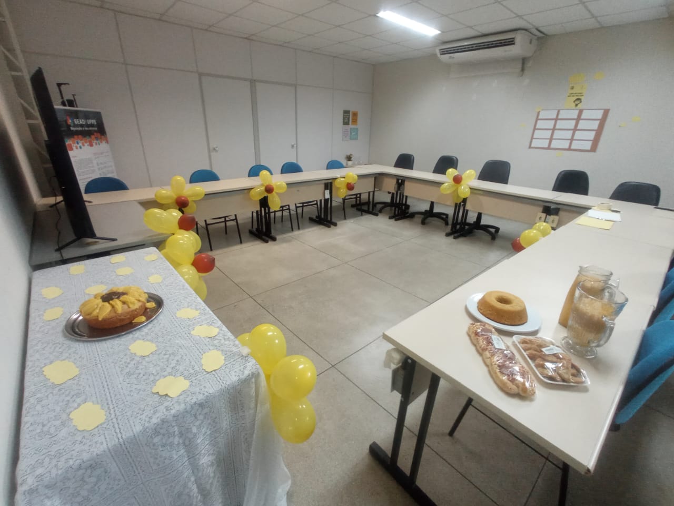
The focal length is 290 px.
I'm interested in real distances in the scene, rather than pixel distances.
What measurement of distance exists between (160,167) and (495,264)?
5202mm

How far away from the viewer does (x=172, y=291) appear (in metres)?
1.27

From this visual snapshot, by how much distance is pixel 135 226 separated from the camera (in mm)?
2377

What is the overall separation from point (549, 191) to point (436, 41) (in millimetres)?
3225

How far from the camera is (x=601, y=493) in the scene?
4.44 ft

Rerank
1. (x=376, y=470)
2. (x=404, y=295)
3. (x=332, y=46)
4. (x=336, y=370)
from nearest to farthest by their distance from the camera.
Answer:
(x=376, y=470) → (x=336, y=370) → (x=404, y=295) → (x=332, y=46)

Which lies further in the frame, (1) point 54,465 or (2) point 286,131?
(2) point 286,131

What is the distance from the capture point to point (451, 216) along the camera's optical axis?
552 cm

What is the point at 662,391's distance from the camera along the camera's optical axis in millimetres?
1919

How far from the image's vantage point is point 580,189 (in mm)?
3863

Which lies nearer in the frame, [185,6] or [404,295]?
[404,295]

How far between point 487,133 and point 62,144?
606 cm

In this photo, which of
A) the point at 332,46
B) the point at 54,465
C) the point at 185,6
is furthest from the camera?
the point at 332,46

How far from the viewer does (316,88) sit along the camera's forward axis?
20.5ft

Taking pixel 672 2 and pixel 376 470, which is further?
pixel 672 2

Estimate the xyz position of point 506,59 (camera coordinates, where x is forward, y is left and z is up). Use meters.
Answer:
(4.88, -2.84, 3.24)

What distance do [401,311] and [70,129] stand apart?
435 cm

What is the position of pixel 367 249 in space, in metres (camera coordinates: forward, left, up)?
(3.99, -0.42, 0.05)

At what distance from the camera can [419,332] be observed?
1.09 metres

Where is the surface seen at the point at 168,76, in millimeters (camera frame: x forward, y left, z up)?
(4469, 2588, 2718)

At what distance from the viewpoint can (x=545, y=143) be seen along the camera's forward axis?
15.8 feet

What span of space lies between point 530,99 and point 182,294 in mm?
5947

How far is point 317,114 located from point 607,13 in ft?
15.5
